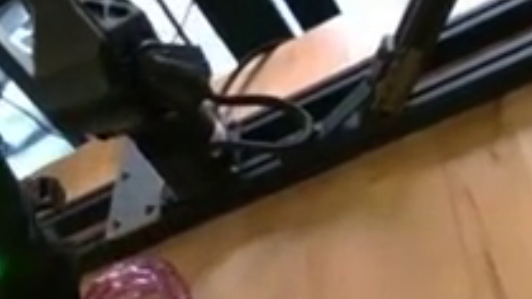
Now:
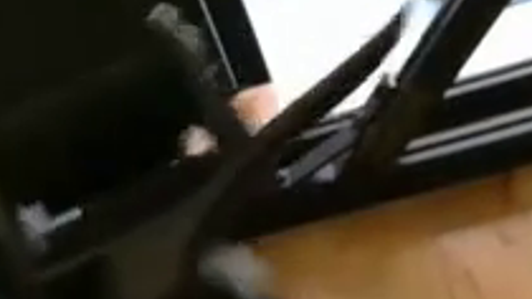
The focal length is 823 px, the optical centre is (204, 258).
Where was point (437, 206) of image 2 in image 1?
[443, 136]
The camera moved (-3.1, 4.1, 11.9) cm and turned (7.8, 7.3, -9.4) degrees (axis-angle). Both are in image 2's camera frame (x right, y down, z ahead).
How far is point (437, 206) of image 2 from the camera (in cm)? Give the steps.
In image 1: (443, 136)
Lens distortion: small
Corrected for the turn = (443, 136) rotated by (-7.8, -7.3, 9.4) degrees = (339, 281)
Shift in x = 339 - 437 = -98 px
Pixels from centre = 339 - 204 = 135 px
Depth = (focal length · move right - pixels from centre · move ahead) / shift = (823 · (-3.1) - 135 · 11.9) / (-98) = (-2551.3 - 1606.5) / (-98) = -4157.8 / (-98) = 42.4 cm
